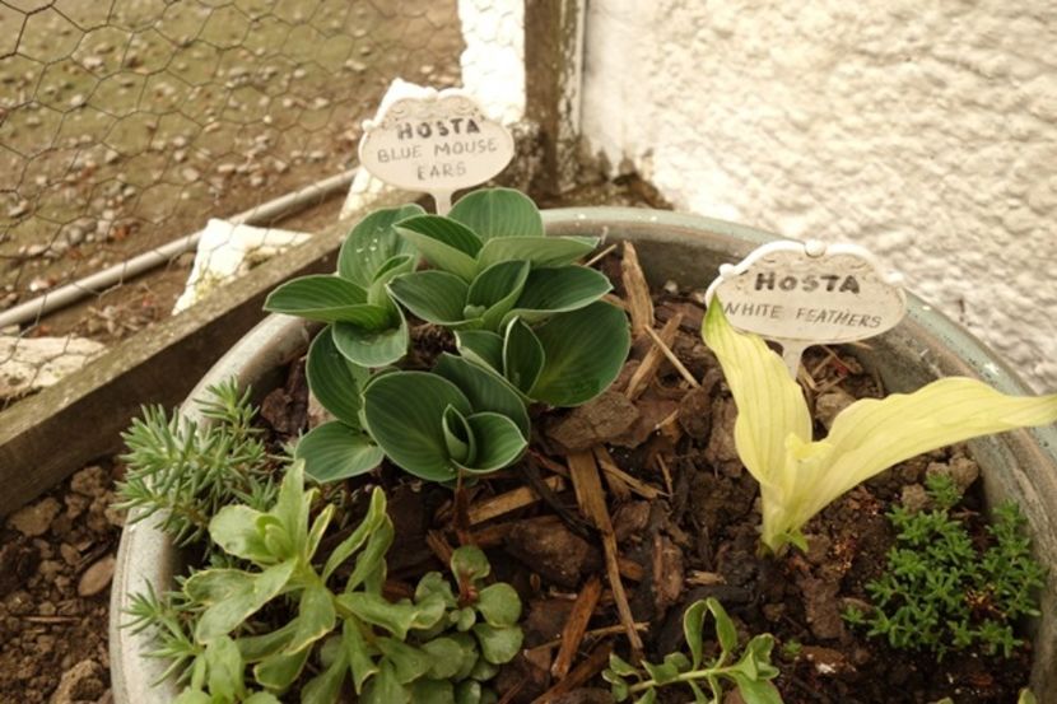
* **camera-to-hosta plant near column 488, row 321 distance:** 23.6 inches
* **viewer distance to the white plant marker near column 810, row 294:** 23.0 inches
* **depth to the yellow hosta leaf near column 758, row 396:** 22.3 inches
